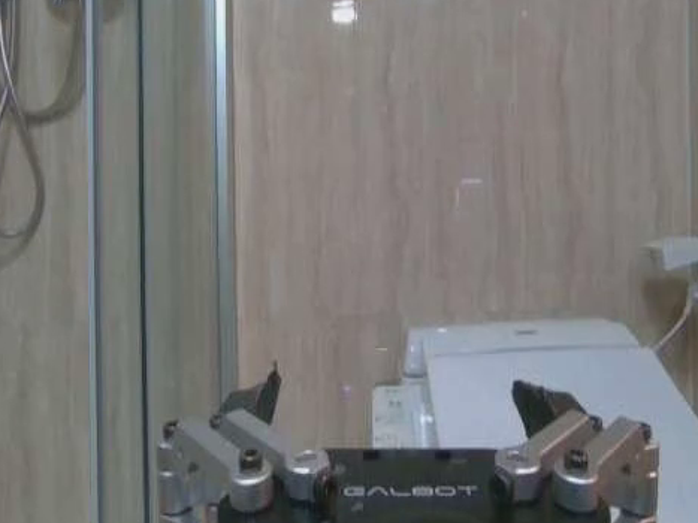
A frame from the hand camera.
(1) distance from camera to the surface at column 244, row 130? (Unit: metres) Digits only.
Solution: 1.091
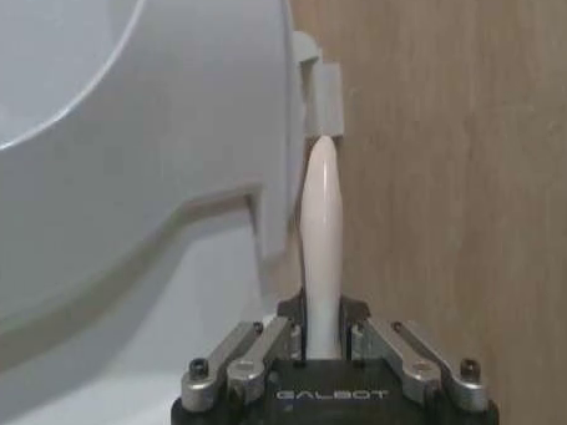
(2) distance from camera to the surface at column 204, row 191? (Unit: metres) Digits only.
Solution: 0.254
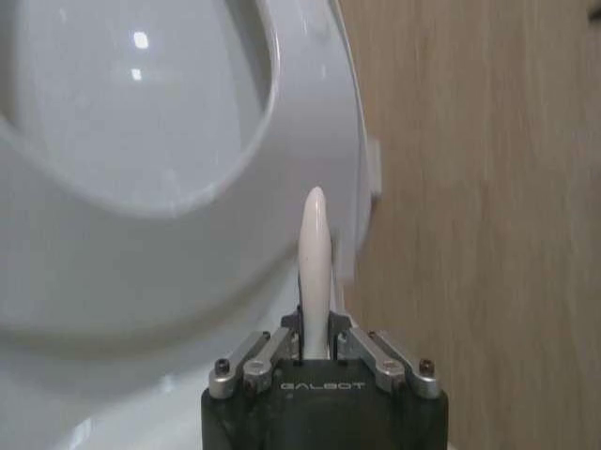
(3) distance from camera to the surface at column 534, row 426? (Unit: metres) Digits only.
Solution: 0.467
